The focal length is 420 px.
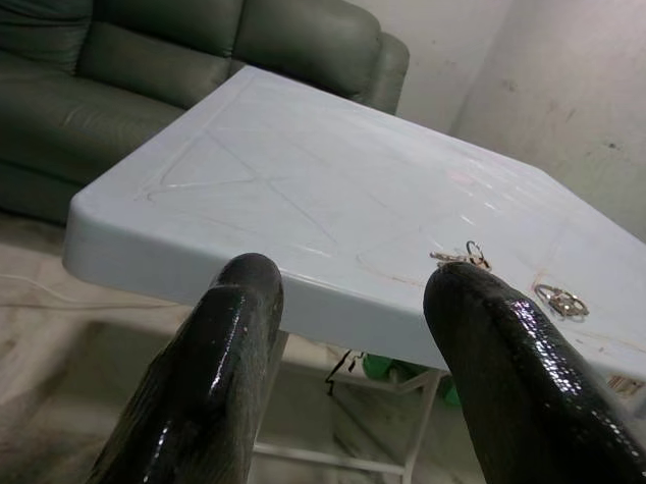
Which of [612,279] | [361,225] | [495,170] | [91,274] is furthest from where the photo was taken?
[495,170]

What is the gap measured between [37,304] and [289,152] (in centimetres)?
97.5

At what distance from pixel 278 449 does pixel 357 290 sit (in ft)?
2.602

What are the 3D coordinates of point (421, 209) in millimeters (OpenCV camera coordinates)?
(102, -34, 428)

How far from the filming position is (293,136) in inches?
20.43

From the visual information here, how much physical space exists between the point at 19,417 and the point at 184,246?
895mm

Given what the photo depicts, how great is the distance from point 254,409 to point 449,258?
0.288m

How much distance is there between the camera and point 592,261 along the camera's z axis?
1.550 feet

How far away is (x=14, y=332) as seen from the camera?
985 millimetres

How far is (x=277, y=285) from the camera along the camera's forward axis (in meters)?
0.099

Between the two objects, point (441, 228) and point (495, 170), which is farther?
point (495, 170)

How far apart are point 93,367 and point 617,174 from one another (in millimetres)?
1390

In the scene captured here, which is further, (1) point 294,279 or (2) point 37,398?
(2) point 37,398

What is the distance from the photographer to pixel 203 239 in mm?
236

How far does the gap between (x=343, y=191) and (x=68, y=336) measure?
0.937 meters

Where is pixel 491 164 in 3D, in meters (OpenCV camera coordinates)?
(0.330, -0.152, 0.808)

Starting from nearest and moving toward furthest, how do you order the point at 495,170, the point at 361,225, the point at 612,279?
the point at 361,225
the point at 612,279
the point at 495,170

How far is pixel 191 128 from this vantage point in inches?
15.99

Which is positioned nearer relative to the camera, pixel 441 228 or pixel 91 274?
pixel 91 274

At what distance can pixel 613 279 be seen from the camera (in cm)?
43.9

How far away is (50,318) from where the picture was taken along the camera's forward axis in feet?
3.446

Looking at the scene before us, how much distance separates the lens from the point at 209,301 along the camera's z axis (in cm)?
7.4

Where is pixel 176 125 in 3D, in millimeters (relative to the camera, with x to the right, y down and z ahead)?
(-139, -111, 397)
